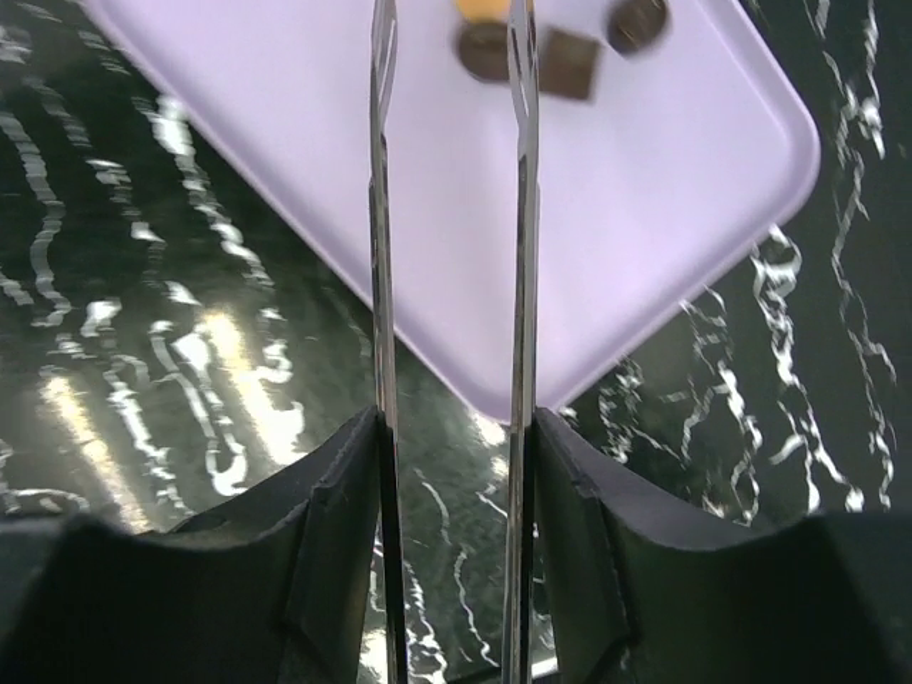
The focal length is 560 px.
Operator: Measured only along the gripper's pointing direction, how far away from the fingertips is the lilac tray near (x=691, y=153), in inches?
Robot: Looks like 6.8in.
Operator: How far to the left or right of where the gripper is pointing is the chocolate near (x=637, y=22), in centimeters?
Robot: Around 8.2cm right.
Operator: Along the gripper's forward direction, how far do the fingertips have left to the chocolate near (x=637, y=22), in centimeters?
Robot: 19.1cm along the approach axis.
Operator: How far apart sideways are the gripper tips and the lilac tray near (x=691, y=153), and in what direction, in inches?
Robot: 4.6in right.
